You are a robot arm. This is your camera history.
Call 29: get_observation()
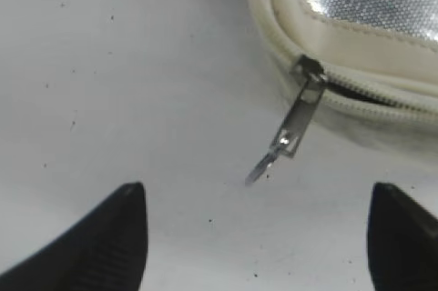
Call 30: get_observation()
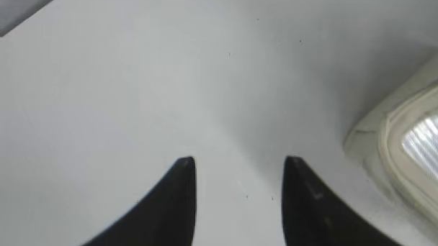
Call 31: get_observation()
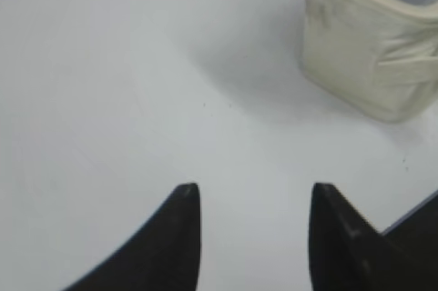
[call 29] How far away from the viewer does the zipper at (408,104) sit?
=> Around 13 centimeters.
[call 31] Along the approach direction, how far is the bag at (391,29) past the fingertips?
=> 26 centimeters forward.
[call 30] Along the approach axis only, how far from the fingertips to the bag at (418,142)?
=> 13 centimeters.
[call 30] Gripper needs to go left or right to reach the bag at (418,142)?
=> Right, I think.
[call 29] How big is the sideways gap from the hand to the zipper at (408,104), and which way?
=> I'd say 5 centimeters to the right.
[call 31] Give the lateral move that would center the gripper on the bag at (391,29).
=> Roughly 12 centimeters to the right for the bag at (391,29).
